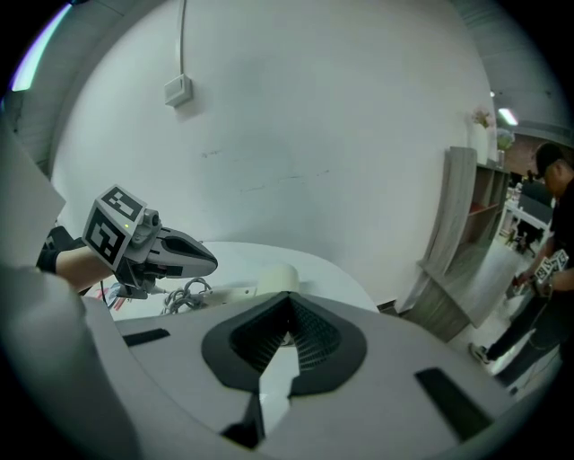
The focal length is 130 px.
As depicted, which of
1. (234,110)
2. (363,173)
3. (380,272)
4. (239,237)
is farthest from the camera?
(380,272)

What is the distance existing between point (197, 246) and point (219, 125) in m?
0.386

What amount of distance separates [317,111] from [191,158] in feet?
1.438

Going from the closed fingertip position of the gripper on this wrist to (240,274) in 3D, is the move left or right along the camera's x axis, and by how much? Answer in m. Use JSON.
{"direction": "left", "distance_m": 0.111}

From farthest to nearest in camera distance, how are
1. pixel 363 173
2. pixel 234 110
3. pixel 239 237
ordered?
pixel 239 237 > pixel 363 173 > pixel 234 110

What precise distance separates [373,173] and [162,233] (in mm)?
585

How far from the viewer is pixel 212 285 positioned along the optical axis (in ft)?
0.955

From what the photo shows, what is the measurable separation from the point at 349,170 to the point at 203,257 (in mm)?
462

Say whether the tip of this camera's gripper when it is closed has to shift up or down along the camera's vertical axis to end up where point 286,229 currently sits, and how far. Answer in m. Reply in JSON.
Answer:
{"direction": "up", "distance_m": 0.047}

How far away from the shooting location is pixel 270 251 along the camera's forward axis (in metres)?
0.390

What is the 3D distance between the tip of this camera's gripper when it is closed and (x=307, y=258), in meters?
0.234

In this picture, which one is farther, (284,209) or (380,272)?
(380,272)

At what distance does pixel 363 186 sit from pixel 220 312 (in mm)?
508

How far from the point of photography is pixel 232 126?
1.128ft

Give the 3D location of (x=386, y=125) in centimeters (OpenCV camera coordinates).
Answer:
(33.2, -34.9, 33.5)

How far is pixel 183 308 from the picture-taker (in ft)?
0.738

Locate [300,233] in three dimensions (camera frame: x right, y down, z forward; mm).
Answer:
(46, 19, 496)

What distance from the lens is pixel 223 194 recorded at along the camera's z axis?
0.434m

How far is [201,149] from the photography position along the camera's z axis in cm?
36.7

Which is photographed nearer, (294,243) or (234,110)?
(234,110)

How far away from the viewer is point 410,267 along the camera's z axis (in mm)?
591

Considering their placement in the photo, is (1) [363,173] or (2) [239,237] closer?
(1) [363,173]

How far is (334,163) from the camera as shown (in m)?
0.398

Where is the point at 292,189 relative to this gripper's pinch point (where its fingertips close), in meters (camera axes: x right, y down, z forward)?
(0.022, -0.180, 0.326)

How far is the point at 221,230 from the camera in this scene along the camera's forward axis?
48.8cm

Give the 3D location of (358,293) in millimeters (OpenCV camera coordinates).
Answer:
(127, 118, 216)
